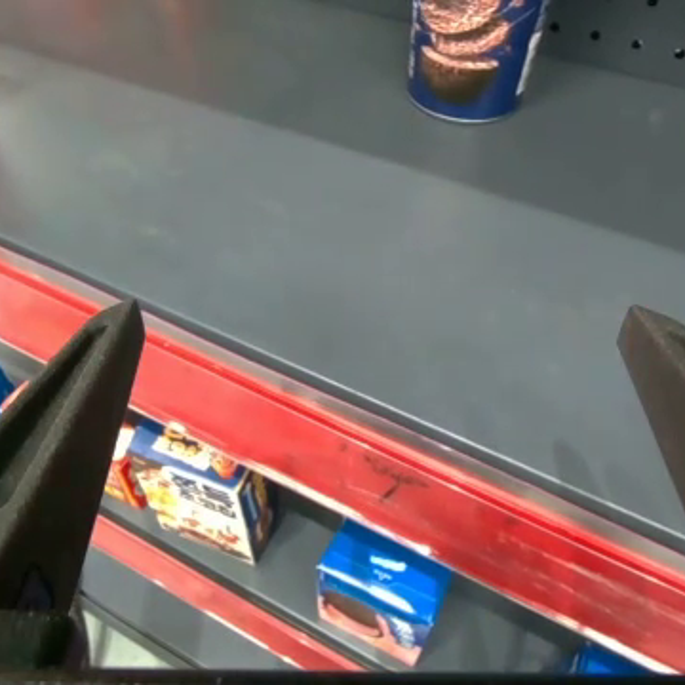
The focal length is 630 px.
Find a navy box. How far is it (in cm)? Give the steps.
Location: (385, 587)
Edges: (320, 562), (434, 619)
Size in pixels = √((434 - 320)² + (619 - 562)²) = 127 px
True size ≈ 9.8 cm
Depth = focal length × true size / size in pixels = 630 × 9.8 / 127 = 48.6 cm
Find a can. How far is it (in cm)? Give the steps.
Location: (478, 37)
Edges: (410, 61), (529, 61)
Size in pixels = 529 - 410 = 119 px
True size ≈ 6.8 cm
Depth = focal length × true size / size in pixels = 630 × 6.8 / 119 = 36.0 cm
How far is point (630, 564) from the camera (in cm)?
23.4
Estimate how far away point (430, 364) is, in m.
0.27
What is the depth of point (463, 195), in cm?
34.4
